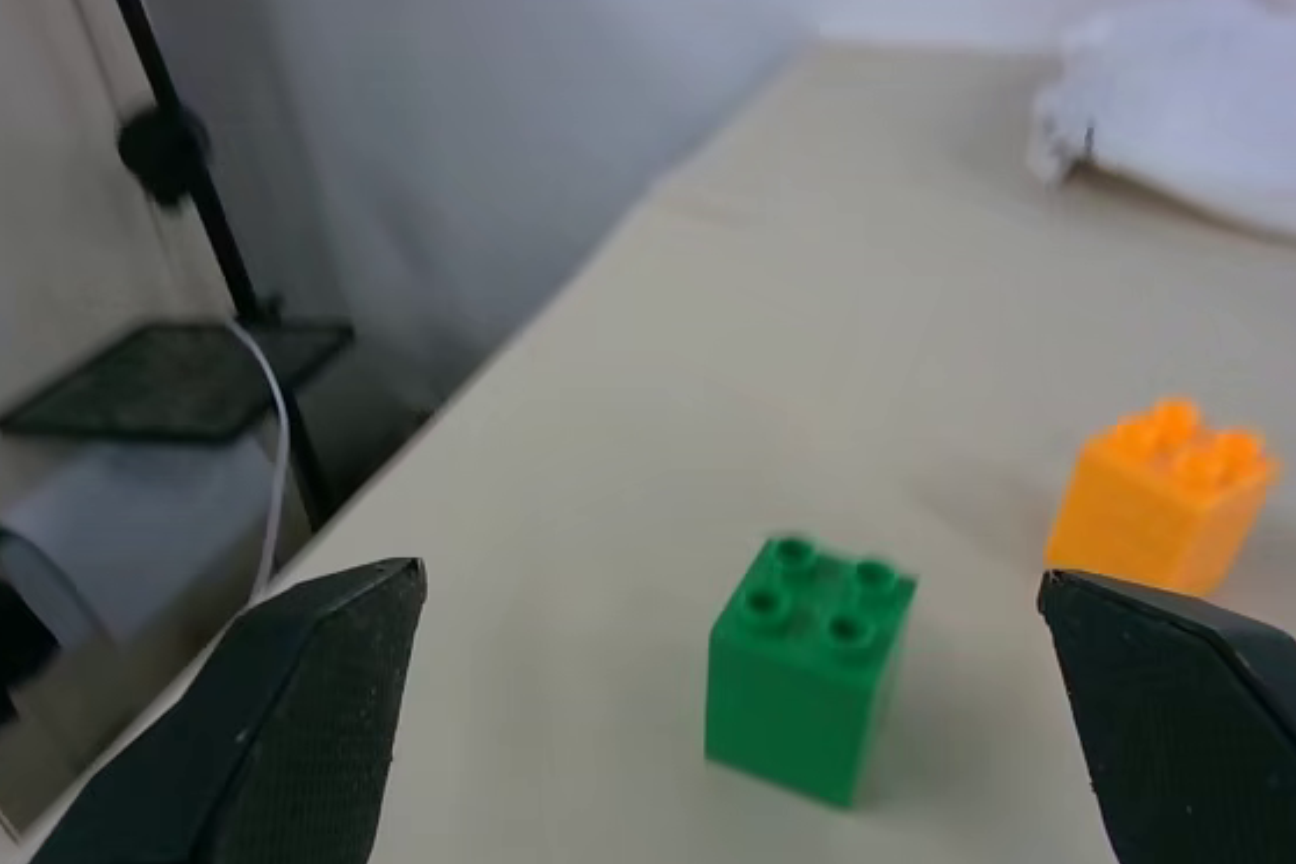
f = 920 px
To get the green cube @ <807, 635> sliding toward the orange-yellow cube @ <1164, 500>, which side of it do I hit, left or right, camera view?
Answer:
left
For someone facing the camera, would it be right to tell them the green cube @ <807, 635> is on their right compared to the orange-yellow cube @ <1164, 500>?
Answer:
yes
